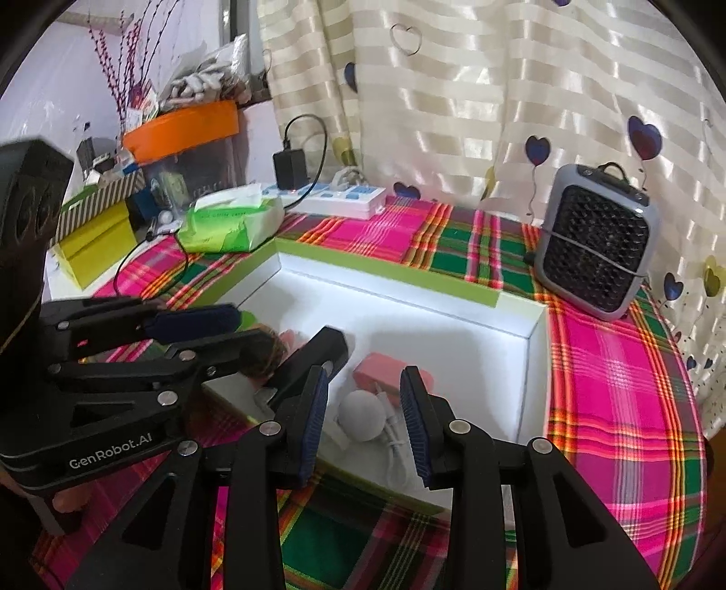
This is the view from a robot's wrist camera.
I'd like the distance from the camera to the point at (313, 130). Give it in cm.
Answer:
41.1 centimeters
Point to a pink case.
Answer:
(381, 368)
